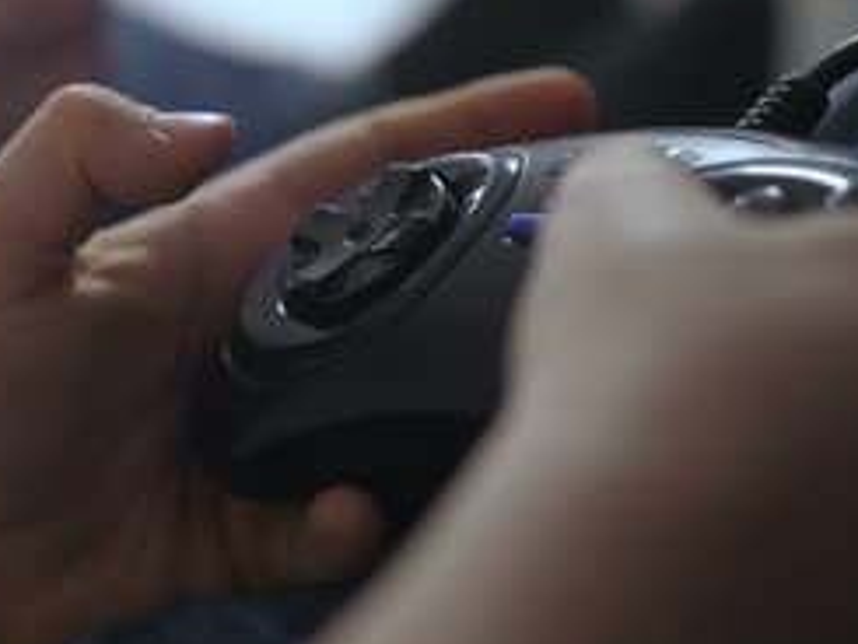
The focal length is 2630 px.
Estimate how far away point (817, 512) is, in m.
0.349
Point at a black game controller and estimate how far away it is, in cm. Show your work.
Pixel: (439, 306)
Opposite edges: (194, 432), (845, 152)
Size in the image = √((845 - 194)² + (432 - 152)²) = 709 px
Real size ≈ 12.5 cm
Distance from the camera = focal length × real size / size in the image = 2630 × 12.5 / 709 = 46.4 cm
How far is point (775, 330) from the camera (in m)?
0.352
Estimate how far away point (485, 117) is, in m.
0.526
